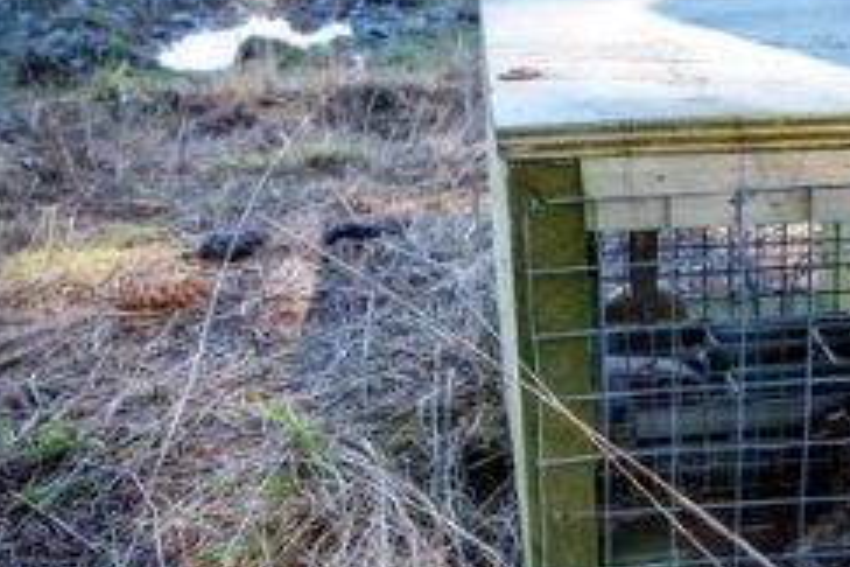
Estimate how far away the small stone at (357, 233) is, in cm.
106.0
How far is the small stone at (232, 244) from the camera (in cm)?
104.3
